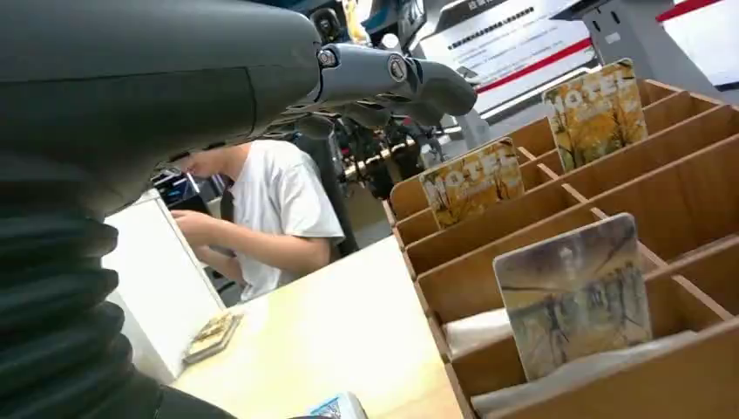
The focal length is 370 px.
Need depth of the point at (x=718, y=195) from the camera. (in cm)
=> Roughly 17.9 centimeters from the viewpoint.
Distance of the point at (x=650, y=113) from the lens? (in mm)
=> About 213 millimeters from the camera.
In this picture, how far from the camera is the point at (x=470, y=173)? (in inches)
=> Around 7.7 inches.
